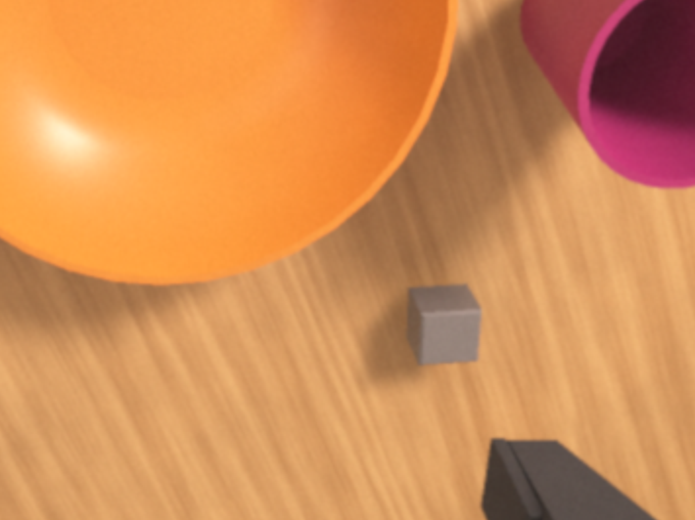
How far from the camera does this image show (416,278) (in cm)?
45.5

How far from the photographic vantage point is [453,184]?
0.439m

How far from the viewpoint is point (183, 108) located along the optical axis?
0.400 metres

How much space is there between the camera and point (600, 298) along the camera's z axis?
1.555 ft

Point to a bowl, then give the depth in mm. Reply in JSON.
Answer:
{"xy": [161, 12], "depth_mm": 384}

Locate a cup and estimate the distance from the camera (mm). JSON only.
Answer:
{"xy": [670, 57], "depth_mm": 402}

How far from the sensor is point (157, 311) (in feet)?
1.447

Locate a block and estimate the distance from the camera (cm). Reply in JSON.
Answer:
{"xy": [443, 323], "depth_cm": 43.8}

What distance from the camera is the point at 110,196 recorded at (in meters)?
0.392

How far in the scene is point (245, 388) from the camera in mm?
464

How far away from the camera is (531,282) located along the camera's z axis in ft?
1.525
